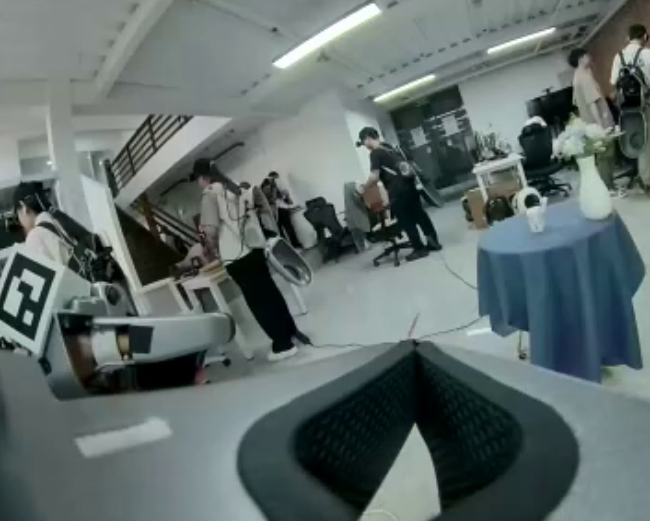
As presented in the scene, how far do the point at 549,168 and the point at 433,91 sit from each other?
2900 mm

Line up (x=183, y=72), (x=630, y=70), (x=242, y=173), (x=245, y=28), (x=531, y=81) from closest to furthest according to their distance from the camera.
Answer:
(x=630, y=70)
(x=245, y=28)
(x=183, y=72)
(x=531, y=81)
(x=242, y=173)

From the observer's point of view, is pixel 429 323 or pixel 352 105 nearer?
pixel 429 323

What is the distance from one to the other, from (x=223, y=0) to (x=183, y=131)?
3491 mm

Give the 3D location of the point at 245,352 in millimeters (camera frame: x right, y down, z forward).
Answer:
(-718, 814, 2576)

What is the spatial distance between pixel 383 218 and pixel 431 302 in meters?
1.40

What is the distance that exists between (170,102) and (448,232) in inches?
158.35

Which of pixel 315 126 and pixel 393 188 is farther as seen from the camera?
pixel 315 126

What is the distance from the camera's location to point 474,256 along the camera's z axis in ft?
7.91

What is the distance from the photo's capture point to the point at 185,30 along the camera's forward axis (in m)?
2.12

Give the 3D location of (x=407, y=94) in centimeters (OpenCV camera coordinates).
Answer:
(144.4, -318.6, 459.6)

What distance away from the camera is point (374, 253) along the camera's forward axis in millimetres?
4105

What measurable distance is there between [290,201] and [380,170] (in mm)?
2565

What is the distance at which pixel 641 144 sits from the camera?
1.34 meters

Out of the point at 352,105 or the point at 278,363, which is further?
the point at 352,105

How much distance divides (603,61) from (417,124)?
389.5cm

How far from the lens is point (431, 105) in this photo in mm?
4569

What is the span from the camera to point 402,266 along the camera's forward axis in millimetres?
3067

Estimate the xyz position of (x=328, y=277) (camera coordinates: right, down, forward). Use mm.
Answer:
(46, 228, 3926)

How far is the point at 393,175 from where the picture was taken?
108.00 inches

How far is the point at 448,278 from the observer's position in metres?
2.23

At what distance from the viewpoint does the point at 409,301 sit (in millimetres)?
2210

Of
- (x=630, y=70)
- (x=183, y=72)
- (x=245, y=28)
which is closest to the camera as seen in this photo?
(x=630, y=70)
